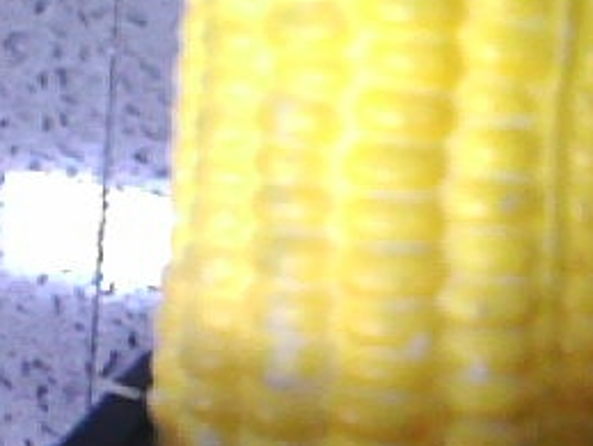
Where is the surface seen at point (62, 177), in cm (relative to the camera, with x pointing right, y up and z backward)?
(-2.9, 0.6, -14.6)

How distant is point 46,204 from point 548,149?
3.12 inches

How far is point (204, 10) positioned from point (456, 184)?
0.03 m

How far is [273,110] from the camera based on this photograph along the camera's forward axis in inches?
3.51

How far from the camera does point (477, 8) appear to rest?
85 millimetres

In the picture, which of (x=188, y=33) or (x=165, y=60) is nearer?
(x=188, y=33)

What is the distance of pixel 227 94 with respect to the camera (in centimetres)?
9.2

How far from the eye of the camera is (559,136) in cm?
8.7

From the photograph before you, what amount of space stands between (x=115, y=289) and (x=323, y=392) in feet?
0.21

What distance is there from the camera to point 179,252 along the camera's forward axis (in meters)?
0.10

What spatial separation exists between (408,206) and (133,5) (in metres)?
0.07

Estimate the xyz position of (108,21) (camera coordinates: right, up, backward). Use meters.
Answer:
(-0.023, 0.025, -0.140)

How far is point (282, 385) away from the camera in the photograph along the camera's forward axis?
0.09 metres

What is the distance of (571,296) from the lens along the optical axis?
0.09 meters

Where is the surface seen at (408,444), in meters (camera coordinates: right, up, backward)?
(0.009, -0.017, -0.087)

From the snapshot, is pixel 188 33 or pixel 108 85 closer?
pixel 188 33

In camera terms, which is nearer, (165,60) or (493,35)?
(493,35)

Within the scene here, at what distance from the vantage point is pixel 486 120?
85 millimetres

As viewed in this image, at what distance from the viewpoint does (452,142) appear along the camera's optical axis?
3.37 inches

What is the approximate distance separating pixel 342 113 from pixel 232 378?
0.075 feet
